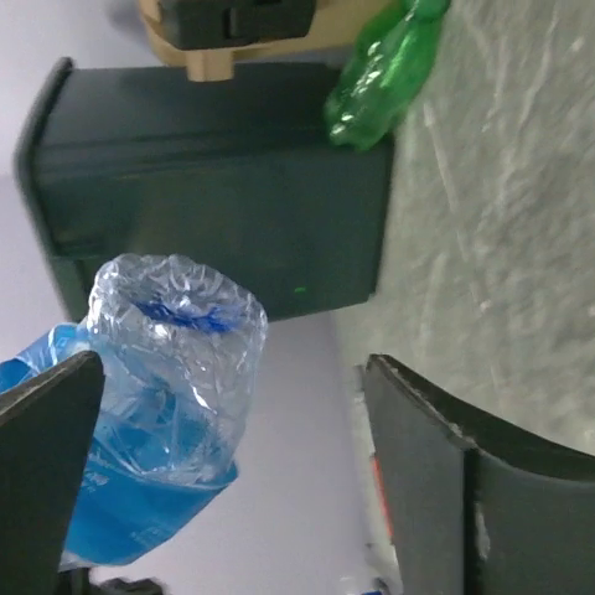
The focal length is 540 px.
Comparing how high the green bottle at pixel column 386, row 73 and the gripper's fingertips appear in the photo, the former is higher.
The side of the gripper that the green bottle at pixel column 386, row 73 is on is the right.
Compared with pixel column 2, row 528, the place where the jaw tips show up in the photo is higher.
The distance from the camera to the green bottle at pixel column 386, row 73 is 422 mm.
